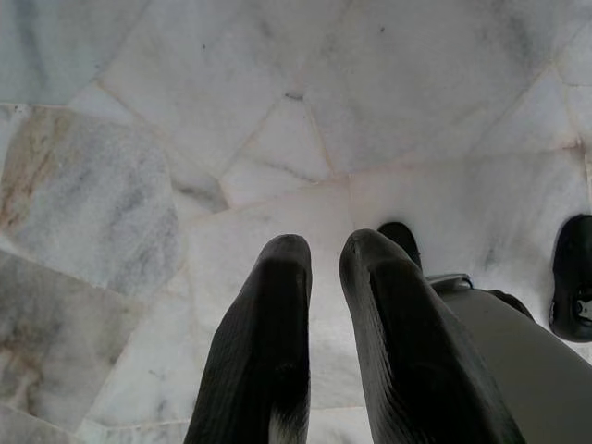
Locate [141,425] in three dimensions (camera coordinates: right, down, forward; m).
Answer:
(-0.332, 0.427, 0.789)

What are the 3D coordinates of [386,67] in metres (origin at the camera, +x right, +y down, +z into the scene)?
(0.149, -0.265, 0.644)

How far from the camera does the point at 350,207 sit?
666 mm

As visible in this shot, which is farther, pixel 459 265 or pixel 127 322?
pixel 127 322

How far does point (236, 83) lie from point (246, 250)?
1.014 ft

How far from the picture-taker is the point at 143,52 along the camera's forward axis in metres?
0.728

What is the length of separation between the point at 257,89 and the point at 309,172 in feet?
0.592

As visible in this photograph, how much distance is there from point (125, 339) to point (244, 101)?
541mm

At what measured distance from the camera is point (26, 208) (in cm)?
80.6

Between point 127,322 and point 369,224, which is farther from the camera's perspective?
point 127,322

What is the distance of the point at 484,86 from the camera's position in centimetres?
61.8

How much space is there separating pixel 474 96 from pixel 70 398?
1.007 meters

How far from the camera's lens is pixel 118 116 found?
747 mm

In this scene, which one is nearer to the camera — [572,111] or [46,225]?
[572,111]

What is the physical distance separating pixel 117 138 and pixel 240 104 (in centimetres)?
26.5

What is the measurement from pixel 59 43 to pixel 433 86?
0.744 meters

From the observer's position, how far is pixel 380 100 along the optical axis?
2.125 ft

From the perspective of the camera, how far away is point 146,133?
0.736 metres

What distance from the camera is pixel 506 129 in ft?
2.017

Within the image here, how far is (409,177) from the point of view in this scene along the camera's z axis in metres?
0.645

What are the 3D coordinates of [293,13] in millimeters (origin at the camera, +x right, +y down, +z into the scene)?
(-9, -372, 667)
